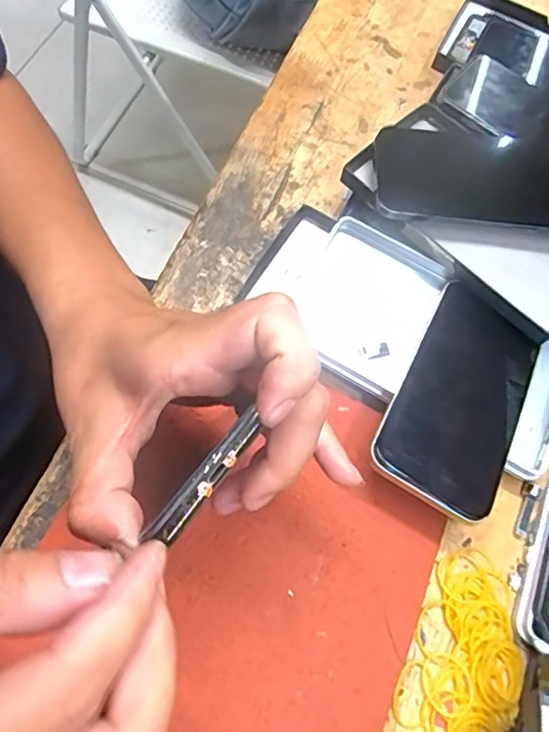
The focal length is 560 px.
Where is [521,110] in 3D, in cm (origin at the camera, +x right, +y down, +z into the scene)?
(19.4, -20.2, 42.6)

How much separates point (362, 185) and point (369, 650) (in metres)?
0.283

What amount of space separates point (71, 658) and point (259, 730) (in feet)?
0.635

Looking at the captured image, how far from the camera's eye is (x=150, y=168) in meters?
1.209

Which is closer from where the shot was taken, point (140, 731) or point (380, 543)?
point (140, 731)

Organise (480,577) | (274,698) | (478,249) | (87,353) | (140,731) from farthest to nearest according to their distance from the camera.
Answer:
(478,249)
(480,577)
(274,698)
(87,353)
(140,731)

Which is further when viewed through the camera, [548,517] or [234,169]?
[234,169]

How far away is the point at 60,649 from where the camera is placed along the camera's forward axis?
0.151m

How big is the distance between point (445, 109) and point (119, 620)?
406 mm

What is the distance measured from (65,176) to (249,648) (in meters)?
0.289

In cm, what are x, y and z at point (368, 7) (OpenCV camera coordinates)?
(8.6, -33.0, 48.4)

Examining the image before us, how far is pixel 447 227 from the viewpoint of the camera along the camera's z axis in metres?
0.369

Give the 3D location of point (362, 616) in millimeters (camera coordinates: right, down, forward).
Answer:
(48, 136, 328)

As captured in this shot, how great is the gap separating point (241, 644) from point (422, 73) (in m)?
0.452

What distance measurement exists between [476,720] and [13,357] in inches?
13.85

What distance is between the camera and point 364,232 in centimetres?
38.4

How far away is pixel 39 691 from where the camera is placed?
0.475 feet

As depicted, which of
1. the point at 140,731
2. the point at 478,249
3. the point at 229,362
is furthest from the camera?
the point at 478,249

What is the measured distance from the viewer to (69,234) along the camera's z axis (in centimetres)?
29.2

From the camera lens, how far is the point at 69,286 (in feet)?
0.876

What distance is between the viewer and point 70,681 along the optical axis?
0.148m

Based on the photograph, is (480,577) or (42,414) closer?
(480,577)

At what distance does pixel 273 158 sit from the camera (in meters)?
0.422
